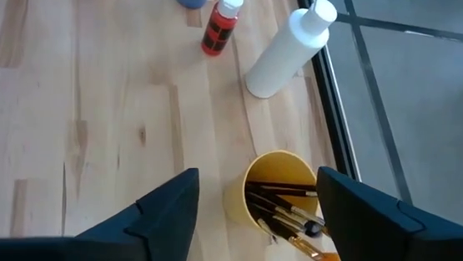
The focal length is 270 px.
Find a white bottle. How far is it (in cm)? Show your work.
Location: (300, 39)
Edges: (274, 36), (307, 60)
Apparent span = sqrt((307 - 274)^2 + (60 - 36)^2) = 41 px
True span: about 4.7 cm
Depth = focal length * true span / apparent span = 270 * 4.7 / 41 = 31.0 cm
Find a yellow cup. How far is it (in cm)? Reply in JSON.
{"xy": [278, 166], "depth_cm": 28.8}
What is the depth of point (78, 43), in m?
0.34
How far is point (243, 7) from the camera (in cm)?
44.5
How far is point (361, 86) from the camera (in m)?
1.67
